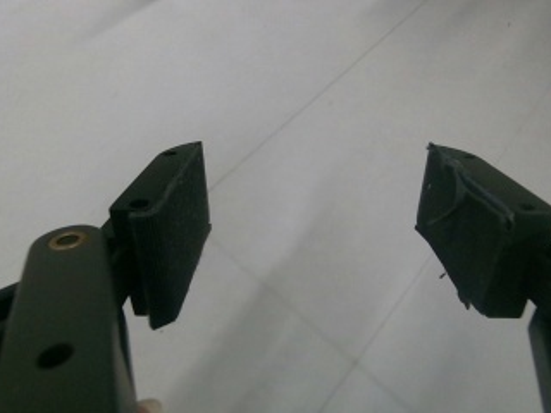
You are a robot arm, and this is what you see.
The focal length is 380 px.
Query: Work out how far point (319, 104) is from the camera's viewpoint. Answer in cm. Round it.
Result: 19 cm
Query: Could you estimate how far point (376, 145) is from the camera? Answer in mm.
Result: 179 mm
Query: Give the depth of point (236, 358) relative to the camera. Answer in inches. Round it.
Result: 5 in
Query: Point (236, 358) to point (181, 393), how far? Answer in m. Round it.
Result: 0.02 m
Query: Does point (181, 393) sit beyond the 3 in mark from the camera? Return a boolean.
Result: true
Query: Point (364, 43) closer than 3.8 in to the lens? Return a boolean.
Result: false
